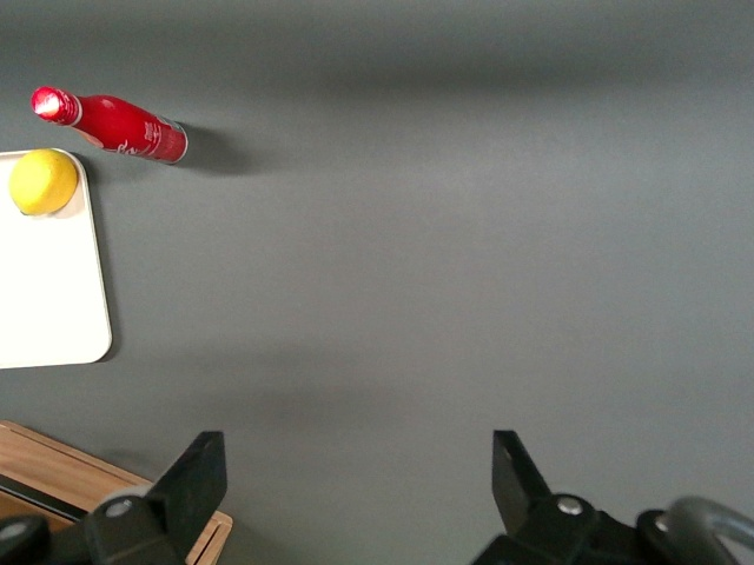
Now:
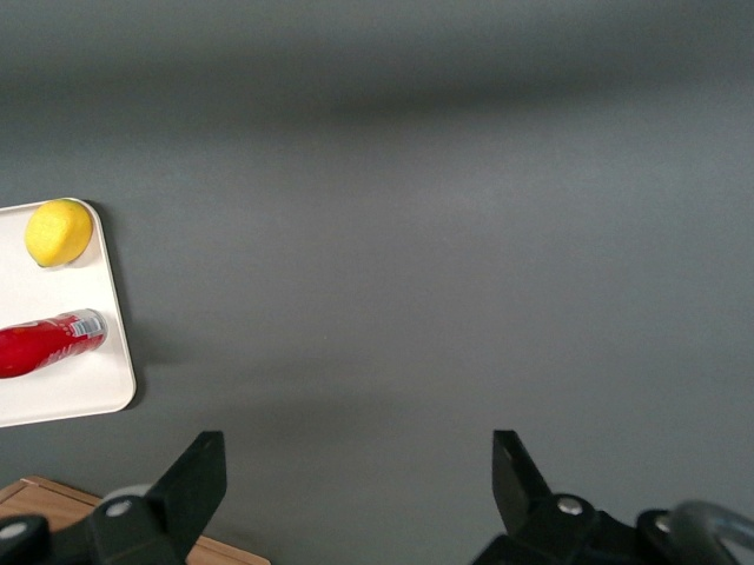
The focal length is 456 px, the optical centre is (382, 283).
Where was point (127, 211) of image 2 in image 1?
[113, 166]
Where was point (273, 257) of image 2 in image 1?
[255, 222]
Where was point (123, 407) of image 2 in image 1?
[96, 360]
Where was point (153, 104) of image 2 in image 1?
[146, 62]
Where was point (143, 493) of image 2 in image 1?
on the gripper
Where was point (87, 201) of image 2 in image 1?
[74, 154]
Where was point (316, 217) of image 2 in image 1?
[299, 186]
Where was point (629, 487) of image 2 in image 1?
[583, 470]
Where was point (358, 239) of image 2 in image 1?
[339, 211]
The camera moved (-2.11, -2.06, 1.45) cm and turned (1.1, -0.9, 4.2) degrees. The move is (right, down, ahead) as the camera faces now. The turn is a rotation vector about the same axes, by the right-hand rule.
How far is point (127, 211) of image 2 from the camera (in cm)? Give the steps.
Match in image 1: (113, 166)
Lens distortion: small
Corrected for the turn = (113, 166) rotated by (-1.1, 0.9, -4.2) degrees = (116, 196)
Disparity in y = 196 - 211 = -15 px
Pixels from centre = 196 - 283 = -87 px
Depth = (focal length * move down - pixels from centre * move ahead) / disparity = (456 * (-2.06) - (-87) * 1.45) / (-15) = (-939.36 - (-126.15)) / (-15) = -813.21 / (-15) = 54.2 cm
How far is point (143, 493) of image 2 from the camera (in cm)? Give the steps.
Match in image 1: it moves with the camera, so can't triangulate
Depth ≈ 10.8 cm
